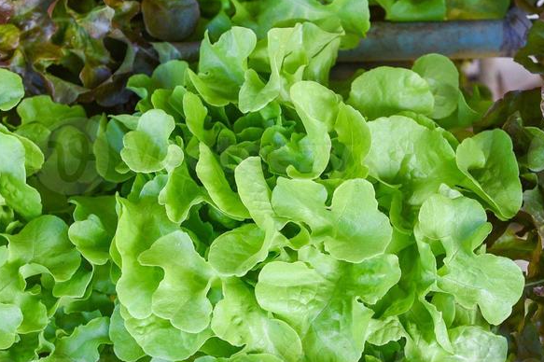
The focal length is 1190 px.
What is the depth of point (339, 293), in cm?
61.6
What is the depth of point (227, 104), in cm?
64.7
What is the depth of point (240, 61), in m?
0.649
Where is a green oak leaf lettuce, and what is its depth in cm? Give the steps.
Position in the image: (308, 215)
Edge pixels: (95, 156), (520, 270)
Size in pixels = √((520 − 95)² + (270 − 156)²) = 440 px
Real size ≈ 23.0 cm
Depth = focal length × real size ÷ size in pixels = 1190 × 23.0 ÷ 440 = 62.2 cm
